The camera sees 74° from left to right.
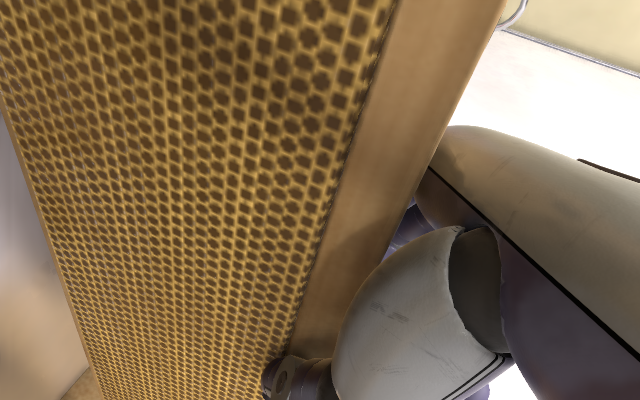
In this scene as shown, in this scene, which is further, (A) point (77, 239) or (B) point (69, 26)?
(A) point (77, 239)

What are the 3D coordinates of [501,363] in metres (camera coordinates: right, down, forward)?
(0.034, 0.031, 0.080)

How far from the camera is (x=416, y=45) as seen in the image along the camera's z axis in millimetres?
80

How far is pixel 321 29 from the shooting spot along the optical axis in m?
0.083

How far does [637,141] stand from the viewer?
1.235 metres

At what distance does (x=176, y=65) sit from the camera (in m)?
0.101

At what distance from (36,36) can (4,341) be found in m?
0.251

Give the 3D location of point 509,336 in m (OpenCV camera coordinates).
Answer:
(0.031, 0.022, 0.069)

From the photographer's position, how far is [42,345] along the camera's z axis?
317 millimetres

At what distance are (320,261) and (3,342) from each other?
0.878 ft

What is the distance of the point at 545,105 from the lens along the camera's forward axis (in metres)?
1.285

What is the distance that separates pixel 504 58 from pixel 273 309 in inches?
63.48

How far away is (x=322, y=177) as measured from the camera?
0.105m

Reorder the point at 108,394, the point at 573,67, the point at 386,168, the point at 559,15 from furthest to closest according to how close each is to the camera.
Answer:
1. the point at 559,15
2. the point at 573,67
3. the point at 108,394
4. the point at 386,168

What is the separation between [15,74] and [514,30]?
196.8cm

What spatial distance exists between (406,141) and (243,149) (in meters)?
0.042

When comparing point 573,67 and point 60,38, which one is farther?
point 573,67

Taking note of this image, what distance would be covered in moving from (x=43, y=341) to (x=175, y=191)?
270 millimetres

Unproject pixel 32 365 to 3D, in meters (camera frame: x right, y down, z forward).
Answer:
(-0.214, 0.123, 0.316)

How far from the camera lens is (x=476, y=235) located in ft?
0.272

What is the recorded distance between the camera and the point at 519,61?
1519 millimetres

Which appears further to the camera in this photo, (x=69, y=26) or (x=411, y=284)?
(x=69, y=26)

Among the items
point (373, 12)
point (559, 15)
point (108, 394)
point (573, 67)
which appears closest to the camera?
point (373, 12)
